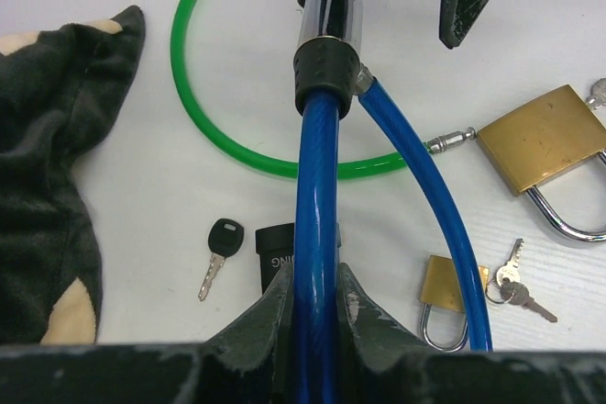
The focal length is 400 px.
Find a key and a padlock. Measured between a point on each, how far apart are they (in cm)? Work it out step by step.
Key: pixel (225, 236), depth ≈ 29.8 cm
Padlock: pixel (549, 135), depth ≈ 25.0 cm
Difference across the image ≈ 22.6 cm
Depth difference = 29.8 - 25.0 = 4.8 cm
Straight-line distance = √(difference across the image² + depth difference²) = √(22.6² + 4.8²) = 23.1 cm
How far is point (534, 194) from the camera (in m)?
0.25
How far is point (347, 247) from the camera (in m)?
0.28
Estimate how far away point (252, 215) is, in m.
0.30
